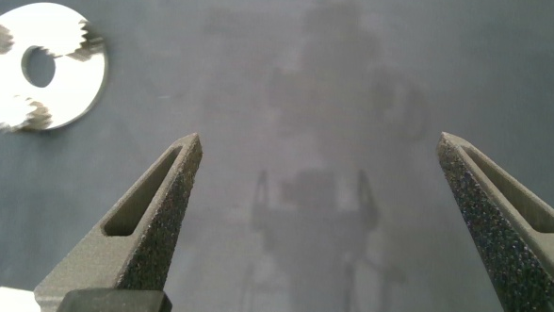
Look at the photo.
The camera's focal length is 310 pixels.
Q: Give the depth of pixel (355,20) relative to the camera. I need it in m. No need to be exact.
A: 0.33 metres, roughly.
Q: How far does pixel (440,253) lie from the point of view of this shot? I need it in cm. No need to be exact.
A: Pixel (440,253) sits about 31 centimetres away.
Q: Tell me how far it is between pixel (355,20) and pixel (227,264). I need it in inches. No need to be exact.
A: Roughly 12 inches.
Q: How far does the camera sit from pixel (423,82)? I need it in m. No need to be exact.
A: Close to 0.32 metres.
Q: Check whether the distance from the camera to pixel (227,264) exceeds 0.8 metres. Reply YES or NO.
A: NO
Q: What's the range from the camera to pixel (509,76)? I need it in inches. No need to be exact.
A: 12 inches, roughly.
